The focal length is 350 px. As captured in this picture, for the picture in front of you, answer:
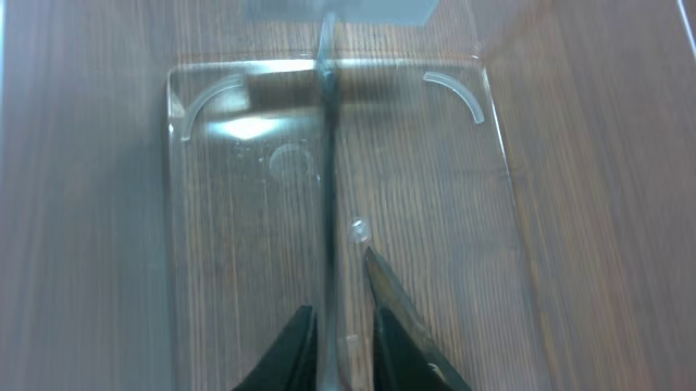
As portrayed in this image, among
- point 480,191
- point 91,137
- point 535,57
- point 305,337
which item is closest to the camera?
point 305,337

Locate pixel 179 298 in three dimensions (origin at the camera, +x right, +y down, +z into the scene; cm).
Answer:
(-6.7, 4.2, 14.2)

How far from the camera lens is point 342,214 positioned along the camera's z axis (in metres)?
0.161

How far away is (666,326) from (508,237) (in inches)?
3.96

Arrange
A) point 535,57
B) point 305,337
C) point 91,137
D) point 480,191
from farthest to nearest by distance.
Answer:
1. point 535,57
2. point 480,191
3. point 91,137
4. point 305,337

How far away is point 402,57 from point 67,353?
0.194 metres

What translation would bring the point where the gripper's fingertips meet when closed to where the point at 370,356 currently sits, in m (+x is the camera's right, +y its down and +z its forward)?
(0.011, 0.036, 0.058)

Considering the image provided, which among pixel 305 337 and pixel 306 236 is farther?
pixel 306 236

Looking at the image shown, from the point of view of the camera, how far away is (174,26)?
0.162 meters

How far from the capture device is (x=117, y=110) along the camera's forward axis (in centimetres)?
15.0

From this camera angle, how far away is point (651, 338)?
7.15 inches

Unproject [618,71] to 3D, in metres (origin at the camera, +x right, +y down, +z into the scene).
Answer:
(0.165, -0.075, 0.211)

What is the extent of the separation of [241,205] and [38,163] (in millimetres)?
82

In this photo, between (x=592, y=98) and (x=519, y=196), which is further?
(x=592, y=98)

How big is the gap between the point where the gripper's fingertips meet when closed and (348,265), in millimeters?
63

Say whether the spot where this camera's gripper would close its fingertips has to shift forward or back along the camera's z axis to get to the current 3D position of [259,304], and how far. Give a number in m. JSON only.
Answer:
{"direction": "forward", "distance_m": 0.052}

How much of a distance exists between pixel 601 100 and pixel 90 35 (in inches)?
10.55

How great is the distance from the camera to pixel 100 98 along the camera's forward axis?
0.150m

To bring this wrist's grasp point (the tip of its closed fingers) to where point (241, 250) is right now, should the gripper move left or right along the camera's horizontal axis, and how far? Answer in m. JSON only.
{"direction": "left", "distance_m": 0.043}

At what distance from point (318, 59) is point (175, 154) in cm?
8.0

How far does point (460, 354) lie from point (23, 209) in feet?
0.631

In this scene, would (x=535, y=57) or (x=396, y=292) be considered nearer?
(x=396, y=292)

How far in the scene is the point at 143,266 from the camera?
0.463ft

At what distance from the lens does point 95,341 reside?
13.3 centimetres

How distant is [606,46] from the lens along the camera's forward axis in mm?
213

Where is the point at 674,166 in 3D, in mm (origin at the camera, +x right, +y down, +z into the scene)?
(194, -16, 206)

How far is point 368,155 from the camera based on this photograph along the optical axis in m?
0.169
